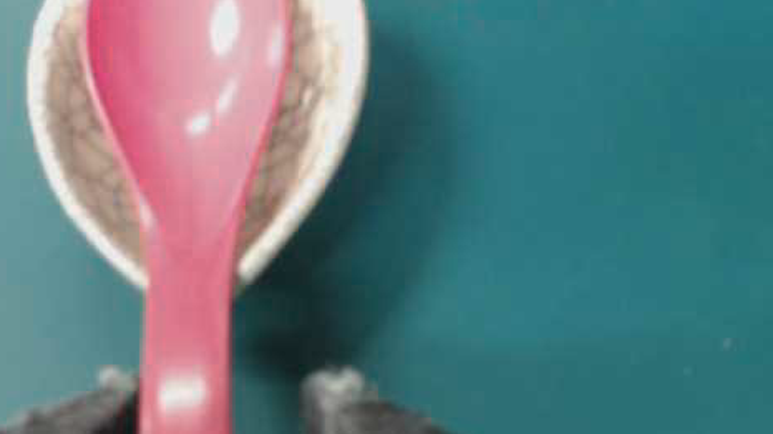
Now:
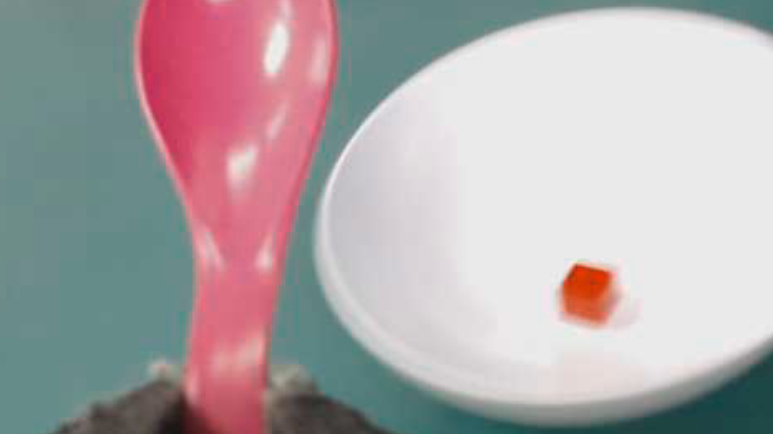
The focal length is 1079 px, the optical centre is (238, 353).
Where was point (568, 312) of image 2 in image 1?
out of view
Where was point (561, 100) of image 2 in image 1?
out of view
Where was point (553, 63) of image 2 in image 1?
out of view
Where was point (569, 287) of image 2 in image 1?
out of view
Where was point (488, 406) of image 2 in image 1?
out of view
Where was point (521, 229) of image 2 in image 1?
out of view
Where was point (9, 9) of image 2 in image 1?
out of view
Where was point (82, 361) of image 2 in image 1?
out of view
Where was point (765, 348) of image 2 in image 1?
out of view
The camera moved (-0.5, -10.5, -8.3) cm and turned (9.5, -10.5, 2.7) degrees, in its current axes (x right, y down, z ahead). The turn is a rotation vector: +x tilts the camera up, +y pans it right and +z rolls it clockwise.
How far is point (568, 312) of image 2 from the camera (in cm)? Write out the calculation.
Match in image 1: out of view, so can't triangulate
Depth by eye ≈ 34.6 cm
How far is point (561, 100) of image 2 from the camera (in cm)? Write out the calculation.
Match in image 1: out of view, so can't triangulate
Depth by eye ≈ 36.8 cm
